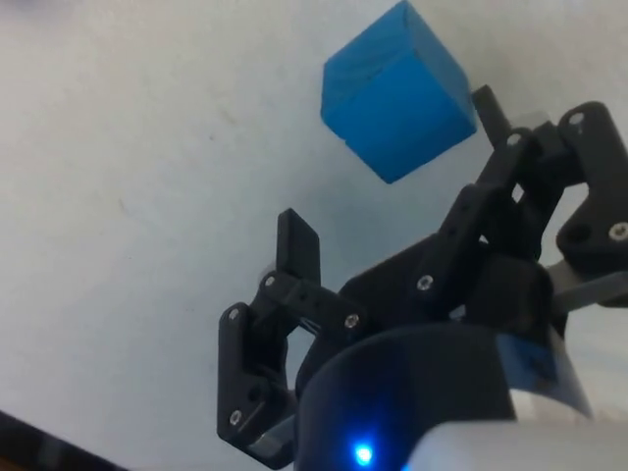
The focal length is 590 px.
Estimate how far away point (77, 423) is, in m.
0.569
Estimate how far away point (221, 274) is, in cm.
40.8
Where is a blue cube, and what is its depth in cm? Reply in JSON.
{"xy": [397, 90], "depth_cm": 24.8}
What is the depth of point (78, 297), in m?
0.433
